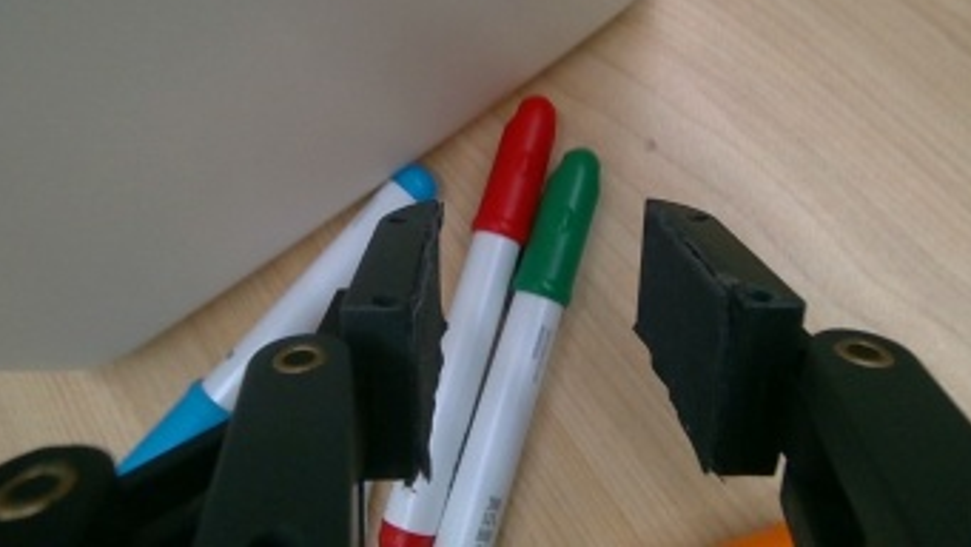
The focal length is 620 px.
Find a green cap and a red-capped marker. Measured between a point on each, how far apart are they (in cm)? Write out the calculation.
Green cap: pixel (570, 189), depth ≈ 18.0 cm
Red-capped marker: pixel (505, 217), depth ≈ 18.0 cm
Difference across the image ≈ 2.1 cm
Depth difference = 18.0 − 18.0 = 0.0 cm
Straight-line distance = √(difference across the image² + depth difference²) = √(2.1² + 0.0²) = 2.1 cm
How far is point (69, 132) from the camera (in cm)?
10.3
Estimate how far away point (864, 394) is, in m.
0.062
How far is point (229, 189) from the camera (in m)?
0.145
